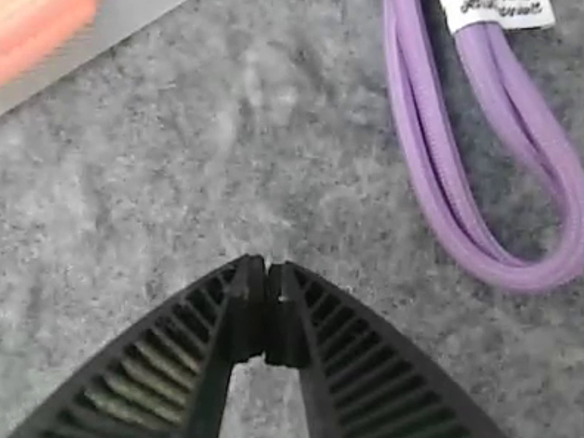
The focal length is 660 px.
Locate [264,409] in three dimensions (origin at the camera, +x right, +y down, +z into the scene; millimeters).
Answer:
(-7, 48, 172)

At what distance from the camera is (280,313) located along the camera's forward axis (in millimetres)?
127

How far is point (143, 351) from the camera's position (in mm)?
105

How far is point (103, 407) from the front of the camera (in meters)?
0.09

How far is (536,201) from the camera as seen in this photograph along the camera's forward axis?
0.17 meters

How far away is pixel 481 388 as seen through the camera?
6.55 inches

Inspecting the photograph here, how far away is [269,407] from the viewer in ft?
0.56

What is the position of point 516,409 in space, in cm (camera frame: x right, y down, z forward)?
(5.5, 4.6, 16.5)

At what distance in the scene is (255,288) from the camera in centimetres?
13.3

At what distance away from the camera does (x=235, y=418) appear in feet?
0.56

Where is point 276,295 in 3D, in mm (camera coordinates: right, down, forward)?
(-3, 15, 132)

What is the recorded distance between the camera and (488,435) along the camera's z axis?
87 mm
